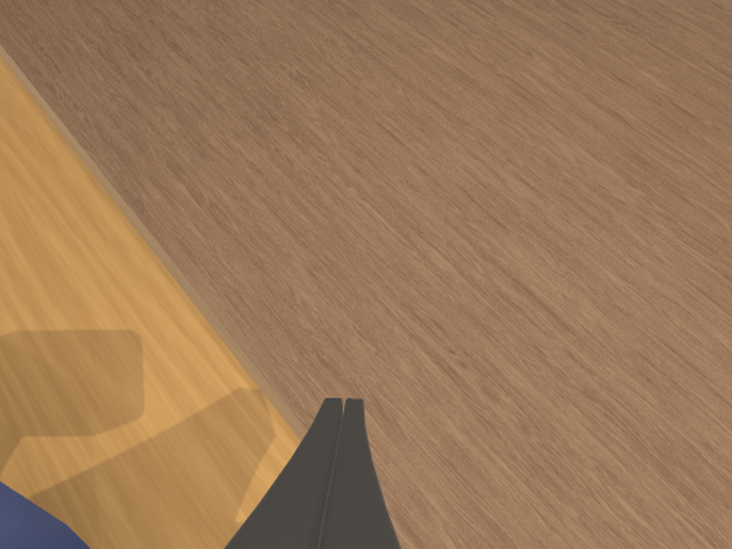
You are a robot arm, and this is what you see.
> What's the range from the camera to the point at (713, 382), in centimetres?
90.0
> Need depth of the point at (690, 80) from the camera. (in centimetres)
114.6
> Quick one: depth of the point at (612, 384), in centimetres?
92.2
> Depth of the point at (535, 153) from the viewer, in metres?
1.125
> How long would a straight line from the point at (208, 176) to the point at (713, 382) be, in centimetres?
115.8
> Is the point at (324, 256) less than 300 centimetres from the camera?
yes
